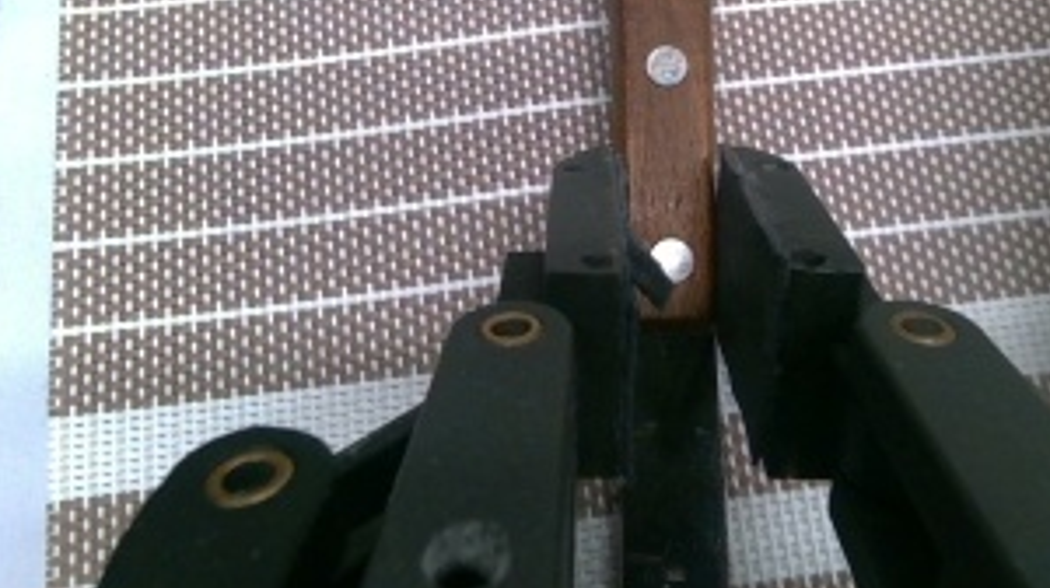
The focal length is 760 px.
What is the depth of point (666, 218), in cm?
9.4
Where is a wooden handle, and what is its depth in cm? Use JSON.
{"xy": [677, 134], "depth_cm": 9.6}
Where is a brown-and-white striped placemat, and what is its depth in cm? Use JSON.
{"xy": [337, 15], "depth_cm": 12.2}
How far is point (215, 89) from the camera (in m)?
0.119
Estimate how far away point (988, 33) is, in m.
0.121
